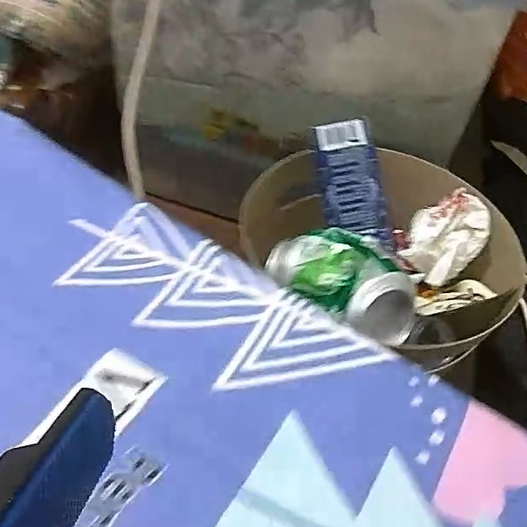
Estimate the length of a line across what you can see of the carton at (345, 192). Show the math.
Physical span ≈ 4.8 cm
Edge pixels: (319, 198), (381, 185)
Span in the image = sqrt((381 - 319)^2 + (198 - 185)^2) = 63 px
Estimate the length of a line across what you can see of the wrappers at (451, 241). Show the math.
Physical span ≈ 6.0 cm
Edge pixels: (417, 211), (473, 261)
Span in the image = sqrt((473 - 417)^2 + (261 - 211)^2) = 75 px
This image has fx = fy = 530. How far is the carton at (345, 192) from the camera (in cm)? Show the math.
Distance = focal length * physical span / span in the image = 530 * 4.8 / 63 = 40.4 cm
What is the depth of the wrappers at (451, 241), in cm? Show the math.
Distance = focal length * physical span / span in the image = 530 * 6.0 / 75 = 42.4 cm
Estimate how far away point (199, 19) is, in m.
0.47
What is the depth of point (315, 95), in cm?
50.4
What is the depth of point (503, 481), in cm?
23.6
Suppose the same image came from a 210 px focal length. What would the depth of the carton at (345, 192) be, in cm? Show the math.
Distance = focal length * physical span / span in the image = 210 * 4.8 / 63 = 16.0 cm
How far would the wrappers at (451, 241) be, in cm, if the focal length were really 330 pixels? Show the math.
Distance = focal length * physical span / span in the image = 330 * 6.0 / 75 = 26.4 cm
